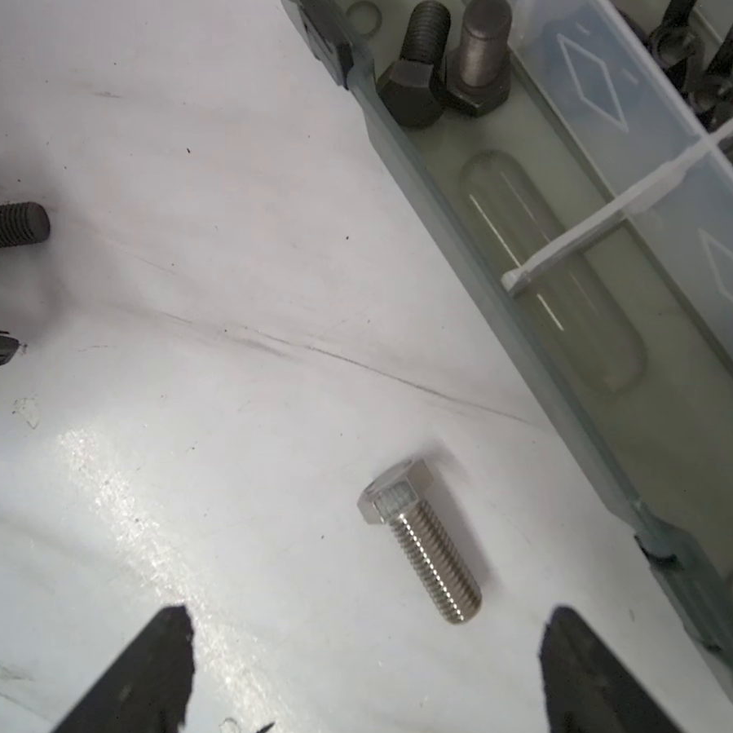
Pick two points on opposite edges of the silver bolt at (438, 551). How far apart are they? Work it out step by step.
Real span ≈ 5.2 cm
Endpoints: (382, 473), (479, 608)
Span in the image = √((479 − 382)² + (608 − 473)²) = 166 px
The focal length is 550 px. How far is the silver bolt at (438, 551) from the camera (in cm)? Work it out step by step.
Depth = focal length × real span ÷ span in the image = 550 × 5.2 ÷ 166 = 17.2 cm
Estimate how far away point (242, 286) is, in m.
0.218
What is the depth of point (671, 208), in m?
0.173
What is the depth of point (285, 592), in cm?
20.1
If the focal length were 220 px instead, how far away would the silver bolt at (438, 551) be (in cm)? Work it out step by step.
Depth = focal length × real span ÷ span in the image = 220 × 5.2 ÷ 166 = 6.9 cm
